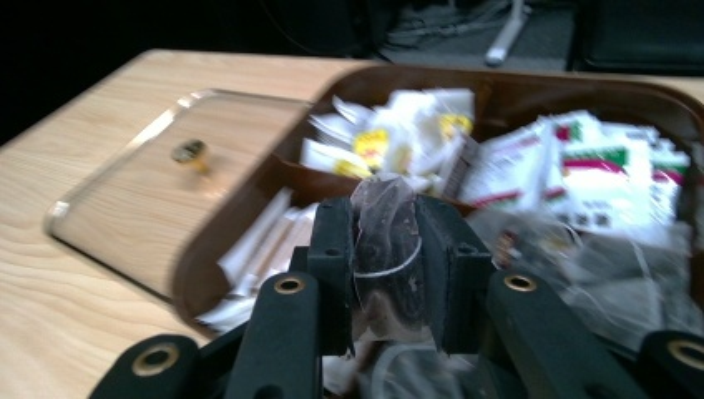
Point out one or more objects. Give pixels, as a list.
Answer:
- clear tea bag [382,241]

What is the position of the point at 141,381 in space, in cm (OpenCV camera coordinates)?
(-2.9, 2.5, 5.0)

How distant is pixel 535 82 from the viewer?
0.266 metres

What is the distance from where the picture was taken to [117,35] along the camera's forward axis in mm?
1252

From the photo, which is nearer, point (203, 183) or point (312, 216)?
point (312, 216)

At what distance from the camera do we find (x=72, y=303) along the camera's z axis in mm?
289

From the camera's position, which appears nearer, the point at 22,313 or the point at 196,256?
the point at 196,256

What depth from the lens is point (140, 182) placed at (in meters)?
0.382

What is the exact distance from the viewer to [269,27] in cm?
155.8

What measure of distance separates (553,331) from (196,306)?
19.9 centimetres

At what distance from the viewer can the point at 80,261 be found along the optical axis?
320mm

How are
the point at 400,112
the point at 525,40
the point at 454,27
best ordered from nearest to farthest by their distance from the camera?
the point at 400,112 < the point at 525,40 < the point at 454,27

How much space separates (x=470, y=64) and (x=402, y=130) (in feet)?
5.055

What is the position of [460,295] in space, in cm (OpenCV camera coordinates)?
(2.3, 2.0, 7.6)

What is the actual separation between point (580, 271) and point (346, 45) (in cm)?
168.8

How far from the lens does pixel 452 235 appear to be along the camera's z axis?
82 mm

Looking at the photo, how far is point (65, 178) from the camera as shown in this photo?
0.419m

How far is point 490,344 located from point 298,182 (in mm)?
211
